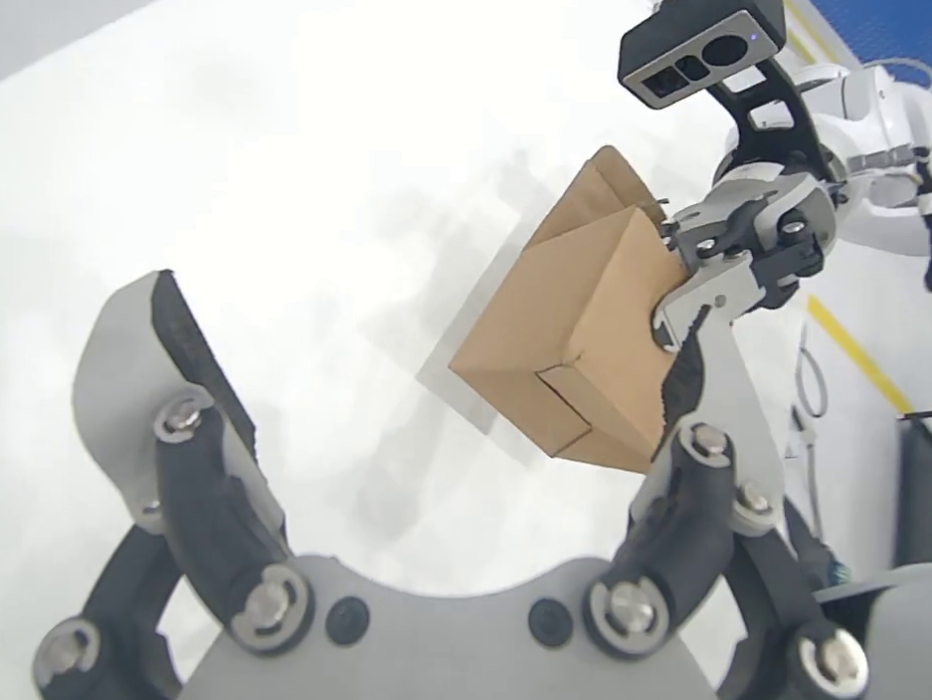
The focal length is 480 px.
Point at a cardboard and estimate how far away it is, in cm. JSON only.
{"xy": [564, 352], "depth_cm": 17.1}
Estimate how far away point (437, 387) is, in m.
0.284
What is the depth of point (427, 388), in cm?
28.1
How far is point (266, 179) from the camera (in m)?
0.270
